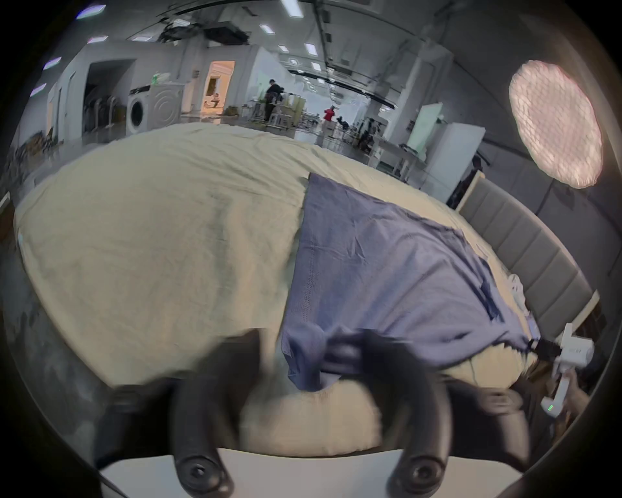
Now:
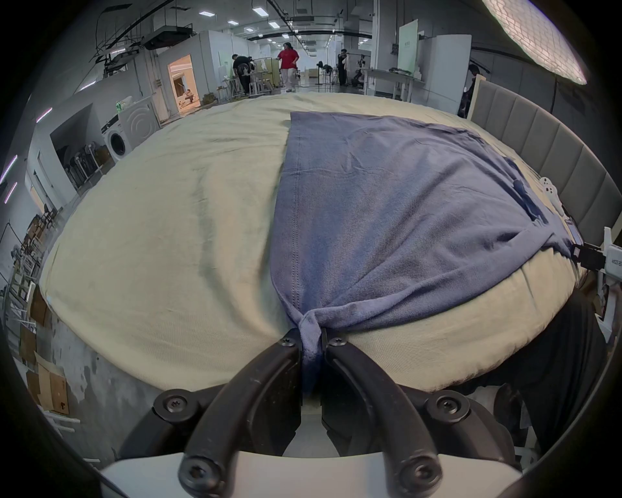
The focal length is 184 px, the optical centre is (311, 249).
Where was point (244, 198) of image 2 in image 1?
[261, 255]
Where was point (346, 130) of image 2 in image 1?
[355, 211]
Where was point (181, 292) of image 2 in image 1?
[190, 330]
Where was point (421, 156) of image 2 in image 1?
[410, 252]
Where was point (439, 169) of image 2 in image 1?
[422, 270]
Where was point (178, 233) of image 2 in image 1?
[191, 264]
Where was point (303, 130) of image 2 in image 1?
[319, 197]
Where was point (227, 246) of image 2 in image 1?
[243, 300]
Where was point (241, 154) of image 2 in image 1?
[261, 201]
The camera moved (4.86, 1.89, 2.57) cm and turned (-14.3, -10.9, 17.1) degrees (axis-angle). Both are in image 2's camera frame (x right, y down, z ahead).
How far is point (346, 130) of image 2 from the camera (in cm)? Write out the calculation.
In image 1: (355, 211)
Lens distortion: too large to triangulate
Estimated depth ≈ 27.6 cm
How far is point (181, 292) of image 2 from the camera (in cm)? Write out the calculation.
In image 1: (190, 330)
Lens distortion: too large to triangulate
Estimated depth ≈ 11.6 cm
